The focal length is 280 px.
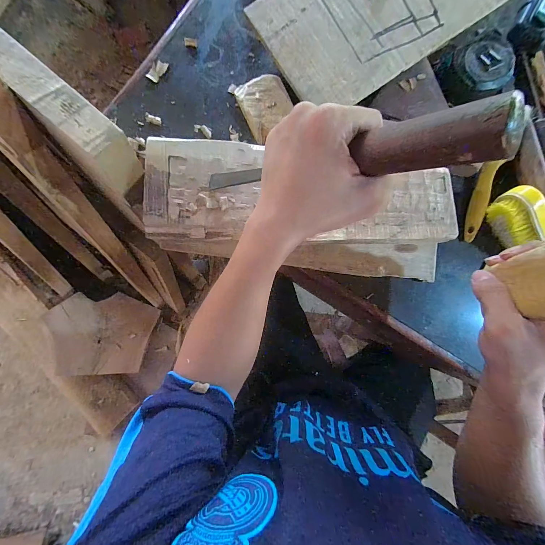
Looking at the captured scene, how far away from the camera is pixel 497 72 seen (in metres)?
0.345

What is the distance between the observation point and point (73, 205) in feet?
1.320

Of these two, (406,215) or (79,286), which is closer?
(406,215)

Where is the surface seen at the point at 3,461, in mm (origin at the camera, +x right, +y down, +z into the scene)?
(-917, 644, 957)

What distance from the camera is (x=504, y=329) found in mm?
210

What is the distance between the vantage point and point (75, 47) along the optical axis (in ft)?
3.652

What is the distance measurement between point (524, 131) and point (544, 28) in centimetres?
15.4

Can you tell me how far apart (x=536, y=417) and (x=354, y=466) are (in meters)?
0.161

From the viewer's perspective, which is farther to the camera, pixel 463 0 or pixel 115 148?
pixel 463 0

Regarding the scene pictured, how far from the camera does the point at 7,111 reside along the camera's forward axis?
0.268 metres

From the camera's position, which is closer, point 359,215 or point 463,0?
point 359,215

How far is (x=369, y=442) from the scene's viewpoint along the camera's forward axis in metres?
0.317

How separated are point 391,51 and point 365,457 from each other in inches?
18.45

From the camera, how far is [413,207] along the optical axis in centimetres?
33.7

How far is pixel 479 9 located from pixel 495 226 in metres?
0.265

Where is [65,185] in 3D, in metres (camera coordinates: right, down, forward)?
(-0.274, -0.115, 0.371)

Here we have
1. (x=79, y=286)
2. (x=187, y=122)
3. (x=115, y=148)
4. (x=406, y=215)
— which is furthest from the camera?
(x=79, y=286)

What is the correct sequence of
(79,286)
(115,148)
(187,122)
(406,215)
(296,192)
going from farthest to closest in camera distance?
(79,286), (187,122), (406,215), (115,148), (296,192)

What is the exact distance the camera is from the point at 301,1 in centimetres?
34.9

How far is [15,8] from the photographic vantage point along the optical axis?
1097 mm

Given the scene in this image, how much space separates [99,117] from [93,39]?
1.303m

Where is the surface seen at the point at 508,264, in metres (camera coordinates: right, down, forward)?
(0.195, -0.007, 0.231)

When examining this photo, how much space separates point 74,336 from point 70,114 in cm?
87.8
